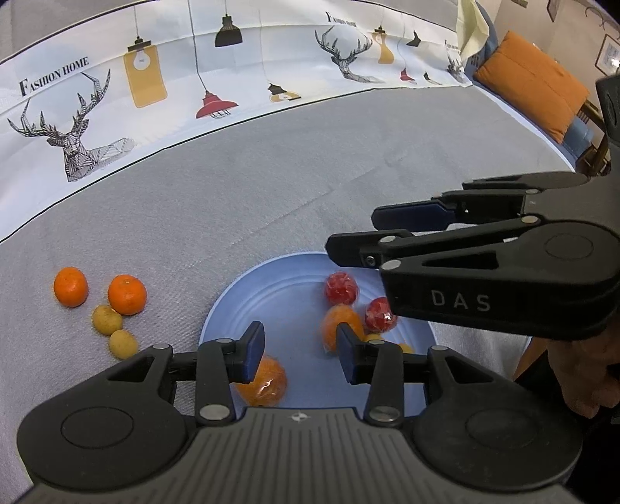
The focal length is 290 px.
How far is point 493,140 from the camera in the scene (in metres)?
0.571

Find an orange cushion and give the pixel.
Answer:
(535, 83)

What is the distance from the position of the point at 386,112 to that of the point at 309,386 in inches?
21.16

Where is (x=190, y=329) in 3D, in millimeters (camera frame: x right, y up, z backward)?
(-99, -63, -236)

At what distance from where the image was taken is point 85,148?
0.343m

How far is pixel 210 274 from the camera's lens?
272mm

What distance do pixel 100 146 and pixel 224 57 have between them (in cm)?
28.0

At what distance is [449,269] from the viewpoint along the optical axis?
0.081 metres

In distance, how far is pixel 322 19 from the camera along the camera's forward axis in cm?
47.8

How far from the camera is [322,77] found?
22.30 inches

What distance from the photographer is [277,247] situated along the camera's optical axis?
0.300 meters

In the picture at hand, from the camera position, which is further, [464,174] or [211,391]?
[464,174]

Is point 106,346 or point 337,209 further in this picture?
point 337,209

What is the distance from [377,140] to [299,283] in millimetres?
317

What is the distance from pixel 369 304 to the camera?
253mm

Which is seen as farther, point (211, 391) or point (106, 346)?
point (106, 346)

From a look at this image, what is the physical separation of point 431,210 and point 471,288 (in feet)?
0.312

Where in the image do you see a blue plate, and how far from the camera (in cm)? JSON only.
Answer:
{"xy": [279, 295], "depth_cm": 26.1}

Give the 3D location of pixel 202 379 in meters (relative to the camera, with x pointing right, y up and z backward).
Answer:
(-0.028, -0.034, -0.073)
